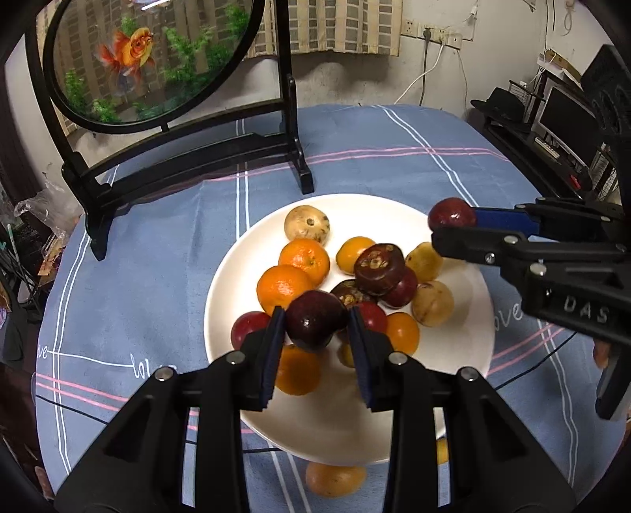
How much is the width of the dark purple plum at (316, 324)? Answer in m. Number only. 0.031
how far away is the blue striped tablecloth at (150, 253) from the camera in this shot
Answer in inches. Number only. 10.1
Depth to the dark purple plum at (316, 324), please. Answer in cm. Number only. 10.8
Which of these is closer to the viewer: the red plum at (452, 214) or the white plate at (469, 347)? red plum
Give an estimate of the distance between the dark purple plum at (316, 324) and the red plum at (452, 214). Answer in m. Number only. 0.094
